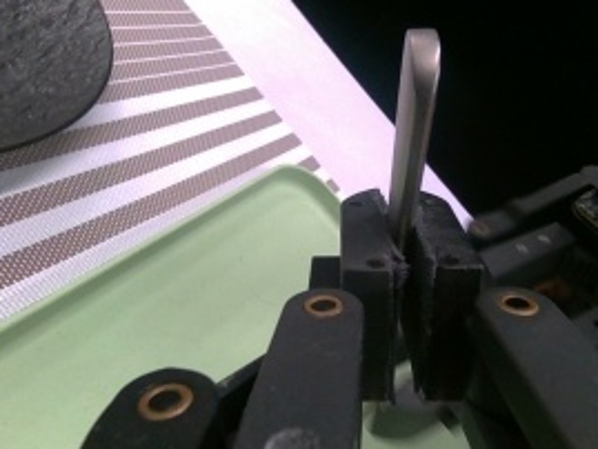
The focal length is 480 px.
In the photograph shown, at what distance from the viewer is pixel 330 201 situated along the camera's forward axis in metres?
0.329

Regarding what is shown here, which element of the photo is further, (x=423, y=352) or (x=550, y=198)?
(x=550, y=198)

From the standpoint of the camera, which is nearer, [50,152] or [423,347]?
[423,347]

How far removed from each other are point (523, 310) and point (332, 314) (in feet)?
0.095

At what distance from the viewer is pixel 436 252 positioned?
0.080m

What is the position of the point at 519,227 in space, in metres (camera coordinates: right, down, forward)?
(0.079, 0.001, 0.166)

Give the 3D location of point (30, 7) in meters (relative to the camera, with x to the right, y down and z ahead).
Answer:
(-0.132, -0.107, 0.246)

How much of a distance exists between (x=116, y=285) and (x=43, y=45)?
12.3cm

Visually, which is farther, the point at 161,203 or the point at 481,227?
the point at 161,203

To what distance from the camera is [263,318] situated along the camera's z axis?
246 millimetres

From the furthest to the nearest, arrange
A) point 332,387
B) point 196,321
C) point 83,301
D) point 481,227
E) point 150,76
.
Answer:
point 150,76
point 196,321
point 83,301
point 481,227
point 332,387

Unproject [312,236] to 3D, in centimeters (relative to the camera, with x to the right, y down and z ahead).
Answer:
(0.9, 0.8, 31.0)

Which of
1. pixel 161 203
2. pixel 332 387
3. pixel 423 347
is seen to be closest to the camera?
pixel 332 387

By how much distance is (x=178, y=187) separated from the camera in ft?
0.865

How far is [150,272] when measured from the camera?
0.721 ft

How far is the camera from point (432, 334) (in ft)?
0.264

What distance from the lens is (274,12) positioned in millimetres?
465

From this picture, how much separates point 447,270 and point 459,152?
0.874m

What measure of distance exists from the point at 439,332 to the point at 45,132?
18.3 cm

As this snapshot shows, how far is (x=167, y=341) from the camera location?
20.7 centimetres

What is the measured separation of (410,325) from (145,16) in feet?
1.020

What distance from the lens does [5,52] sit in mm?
224

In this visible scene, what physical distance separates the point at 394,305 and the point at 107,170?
195 mm
